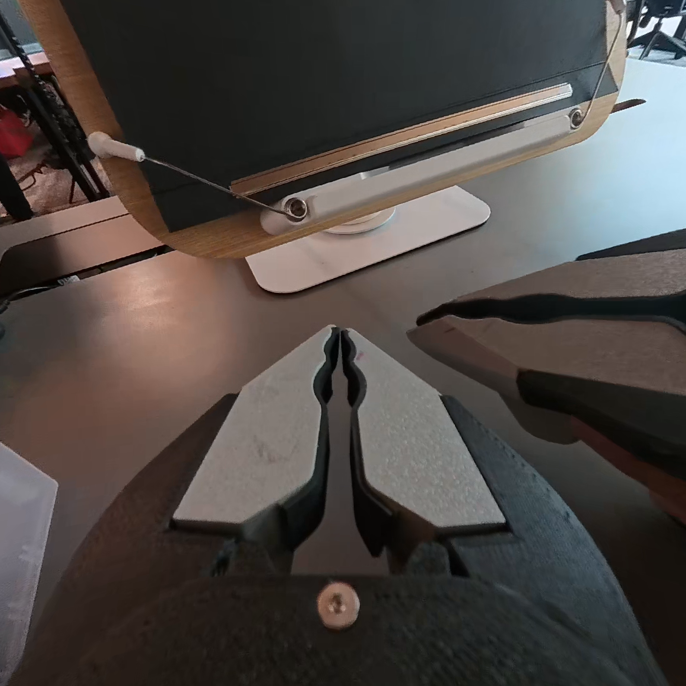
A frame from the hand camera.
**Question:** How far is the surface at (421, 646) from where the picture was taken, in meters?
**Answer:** 0.044

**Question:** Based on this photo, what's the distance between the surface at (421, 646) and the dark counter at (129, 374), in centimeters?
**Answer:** 25.6

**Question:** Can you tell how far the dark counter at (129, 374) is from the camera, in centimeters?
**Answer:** 24.2

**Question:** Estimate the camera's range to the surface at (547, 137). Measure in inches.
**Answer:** 8.6

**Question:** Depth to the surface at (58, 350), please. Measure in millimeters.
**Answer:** 267

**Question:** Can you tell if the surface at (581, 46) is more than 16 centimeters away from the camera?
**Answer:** yes

